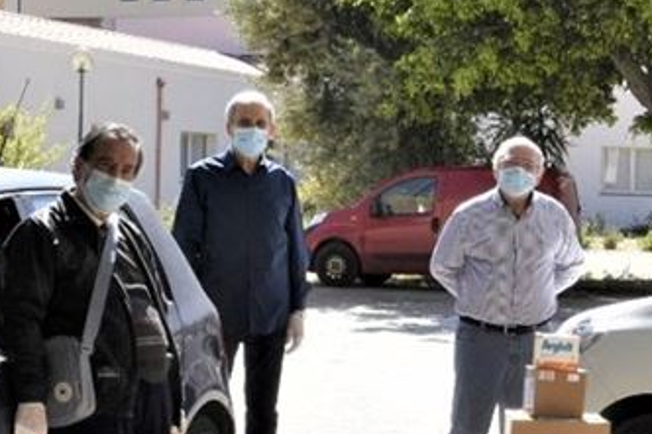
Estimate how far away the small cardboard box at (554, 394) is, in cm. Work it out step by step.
Edges: (525, 398), (585, 398)
Physical span ~ 21.6 cm
Apparent span = 585 - 525 = 60 px
Focal length ~ 1670 px
Depth = focal length * physical span / apparent span = 1670 * 21.6 / 60 = 601.2 cm
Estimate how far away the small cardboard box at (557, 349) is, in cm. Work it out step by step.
Edges: (534, 350), (581, 350)
Physical span ~ 16.8 cm
Apparent span = 581 - 534 = 47 px
Depth = focal length * physical span / apparent span = 1670 * 16.8 / 47 = 596.9 cm
